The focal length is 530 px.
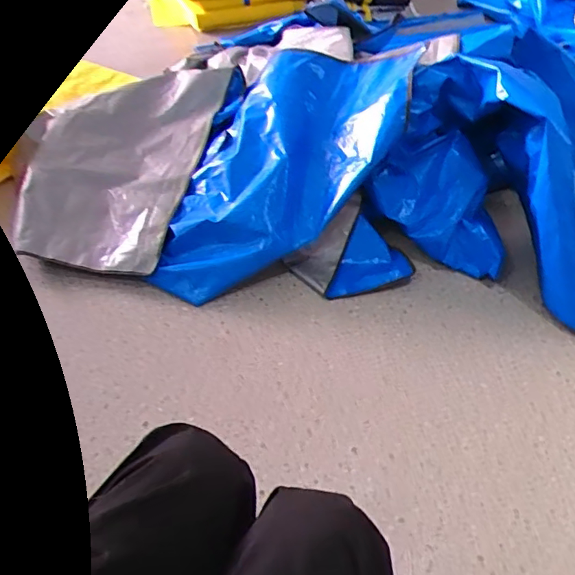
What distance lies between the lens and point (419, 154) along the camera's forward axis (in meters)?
1.37

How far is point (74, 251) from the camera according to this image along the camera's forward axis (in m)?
1.31

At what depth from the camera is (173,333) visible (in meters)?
1.21

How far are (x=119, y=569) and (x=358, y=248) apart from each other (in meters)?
1.08

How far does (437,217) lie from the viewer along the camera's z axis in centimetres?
140.1

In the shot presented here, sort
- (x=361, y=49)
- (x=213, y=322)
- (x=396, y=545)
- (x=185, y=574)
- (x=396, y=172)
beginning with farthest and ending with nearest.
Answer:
(x=361, y=49) → (x=396, y=172) → (x=213, y=322) → (x=396, y=545) → (x=185, y=574)

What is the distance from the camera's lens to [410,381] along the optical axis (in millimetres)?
1165

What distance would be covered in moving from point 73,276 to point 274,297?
19.54 inches

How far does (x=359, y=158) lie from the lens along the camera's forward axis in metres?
1.33

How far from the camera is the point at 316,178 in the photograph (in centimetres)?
138.3

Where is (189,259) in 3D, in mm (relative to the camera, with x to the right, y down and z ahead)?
(-235, -66, 1271)

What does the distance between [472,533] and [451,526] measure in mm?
37

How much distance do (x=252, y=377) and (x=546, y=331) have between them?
725 mm

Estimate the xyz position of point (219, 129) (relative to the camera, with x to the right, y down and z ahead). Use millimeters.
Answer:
(-193, -451, 1518)

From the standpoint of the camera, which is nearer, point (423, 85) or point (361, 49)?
point (423, 85)

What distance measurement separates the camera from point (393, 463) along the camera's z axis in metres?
1.01

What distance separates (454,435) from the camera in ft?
3.50

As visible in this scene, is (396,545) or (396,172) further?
(396,172)

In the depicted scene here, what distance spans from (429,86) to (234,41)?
1.03 metres

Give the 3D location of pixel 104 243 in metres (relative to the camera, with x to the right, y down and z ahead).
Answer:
(-0.457, -0.111, 1.330)

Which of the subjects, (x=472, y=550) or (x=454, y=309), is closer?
(x=472, y=550)

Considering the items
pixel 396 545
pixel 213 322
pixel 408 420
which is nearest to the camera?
pixel 396 545

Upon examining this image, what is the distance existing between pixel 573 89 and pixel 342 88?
653 mm
